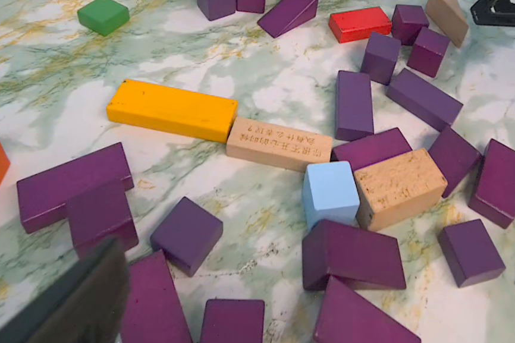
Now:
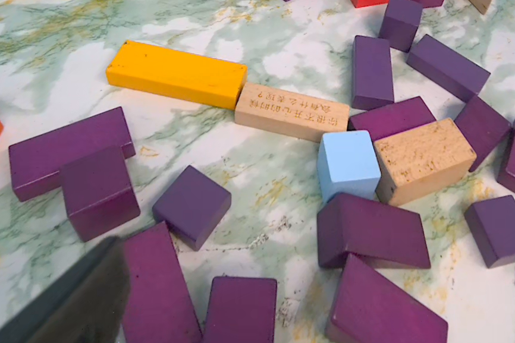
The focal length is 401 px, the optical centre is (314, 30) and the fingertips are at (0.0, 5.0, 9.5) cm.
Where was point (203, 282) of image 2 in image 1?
[197, 305]
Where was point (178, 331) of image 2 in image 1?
out of view
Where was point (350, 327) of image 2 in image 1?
out of view
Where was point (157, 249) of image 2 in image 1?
[155, 275]
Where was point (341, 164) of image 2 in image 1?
[323, 193]
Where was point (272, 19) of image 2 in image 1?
[261, 55]
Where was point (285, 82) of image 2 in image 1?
[273, 115]
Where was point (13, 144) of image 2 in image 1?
[20, 180]
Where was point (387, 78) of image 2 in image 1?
[368, 110]
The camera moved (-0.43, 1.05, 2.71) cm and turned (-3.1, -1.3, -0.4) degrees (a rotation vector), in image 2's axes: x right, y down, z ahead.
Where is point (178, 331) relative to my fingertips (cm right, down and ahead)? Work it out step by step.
Same point in image 1: out of view, so can't triangulate
Estimated depth ≈ 17.7 cm
Right of the camera ≈ -6.0 cm
Down from the camera ≈ 12.5 cm
From the fingertips = (right, down, depth) - fingertips = (-6.0, 12.5, 17.7) - (0.0, 5.0, 9.5) = (-6.0, 7.5, 8.2) cm
Between the fingers? no
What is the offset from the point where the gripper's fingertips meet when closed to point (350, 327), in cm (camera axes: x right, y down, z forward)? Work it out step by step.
Same point in image 1: out of view, so can't triangulate
Estimated depth ≈ 18.0 cm
Right of the camera ≈ 1.6 cm
Down from the camera ≈ 12.6 cm
From the fingertips = (right, down, depth) - fingertips = (1.6, 12.6, 18.0) - (0.0, 5.0, 9.5) = (1.6, 7.6, 8.5) cm
Between the fingers? no
